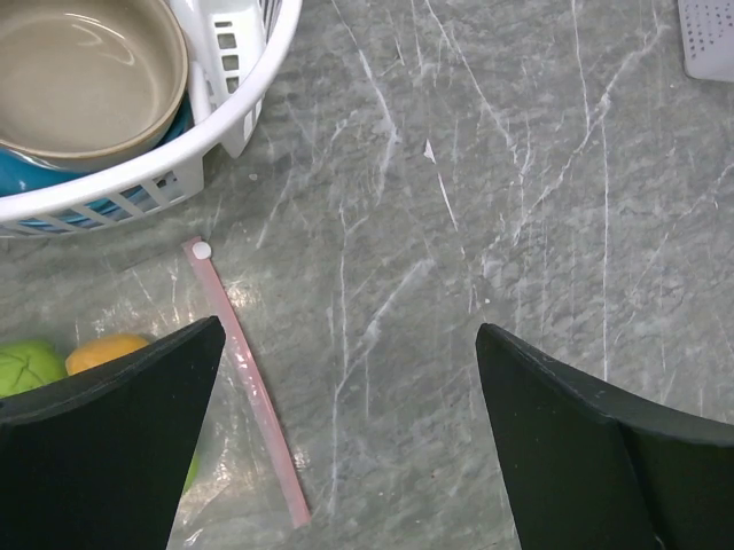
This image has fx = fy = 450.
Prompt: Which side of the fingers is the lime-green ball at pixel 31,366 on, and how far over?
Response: Approximately 22.8 cm to the left.

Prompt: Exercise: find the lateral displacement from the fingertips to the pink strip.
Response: Approximately 13.8 cm to the left.

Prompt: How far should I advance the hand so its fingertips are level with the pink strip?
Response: Around 17.3 cm forward.

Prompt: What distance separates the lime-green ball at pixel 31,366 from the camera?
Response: Maybe 31.0 cm.

